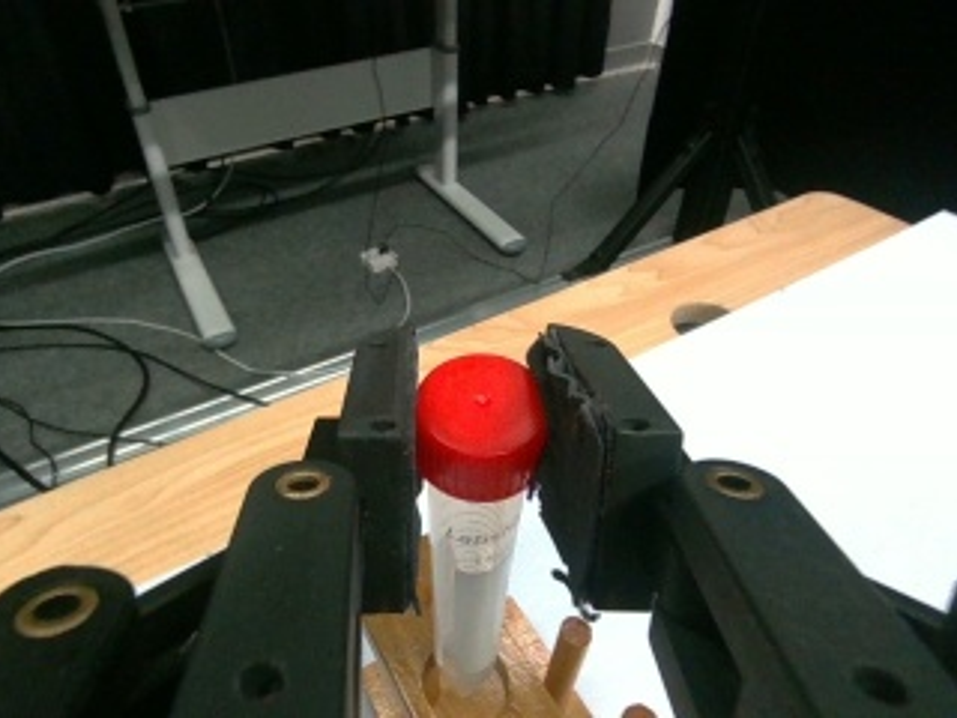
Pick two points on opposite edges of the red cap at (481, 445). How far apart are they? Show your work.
Actual size: about 2.1 cm
Opposite edges: (481, 354), (481, 501)
Size in pixels = 501 - 354 = 147 px
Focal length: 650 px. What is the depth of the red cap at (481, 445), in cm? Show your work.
Distance = focal length * actual size / size in pixels = 650 * 2.1 / 147 = 9.3 cm
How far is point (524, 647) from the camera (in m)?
0.246
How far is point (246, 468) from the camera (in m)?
0.362
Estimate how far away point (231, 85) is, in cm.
147.2
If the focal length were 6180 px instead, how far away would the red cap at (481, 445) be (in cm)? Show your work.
Distance = focal length * actual size / size in pixels = 6180 * 2.1 / 147 = 88.3 cm
